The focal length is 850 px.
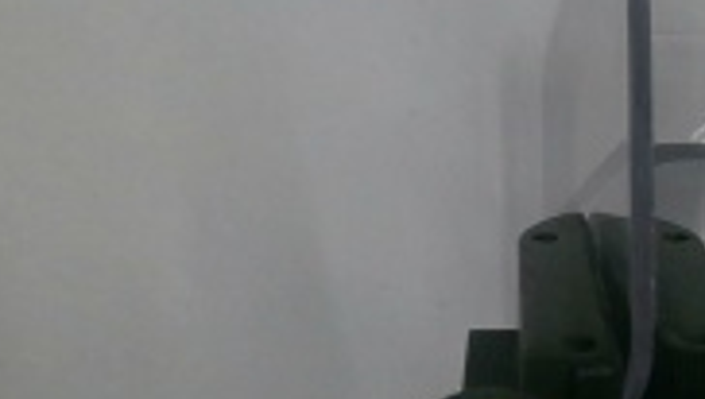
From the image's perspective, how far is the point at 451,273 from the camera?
181 mm

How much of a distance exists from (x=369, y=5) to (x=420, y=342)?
0.074 m

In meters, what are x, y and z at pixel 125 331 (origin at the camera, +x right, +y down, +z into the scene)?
(-0.043, 0.026, 0.176)

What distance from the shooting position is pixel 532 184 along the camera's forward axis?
18.4cm

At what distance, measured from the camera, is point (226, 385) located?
6.91 inches

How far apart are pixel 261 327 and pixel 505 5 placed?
0.291 ft

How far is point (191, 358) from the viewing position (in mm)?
176

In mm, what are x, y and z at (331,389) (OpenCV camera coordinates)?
(-4, 39, 176)

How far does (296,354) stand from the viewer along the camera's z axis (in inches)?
6.97

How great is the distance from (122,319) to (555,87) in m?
0.100

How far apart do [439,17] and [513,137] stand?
31 millimetres

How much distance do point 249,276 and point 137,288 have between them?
22 millimetres

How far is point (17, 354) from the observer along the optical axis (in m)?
0.174

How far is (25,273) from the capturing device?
0.177 metres

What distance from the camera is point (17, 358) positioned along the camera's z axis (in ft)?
0.572

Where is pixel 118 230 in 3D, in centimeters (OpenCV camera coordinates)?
(-4.5, 0.6, 17.9)

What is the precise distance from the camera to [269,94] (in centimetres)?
18.4

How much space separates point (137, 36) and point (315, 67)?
0.036m
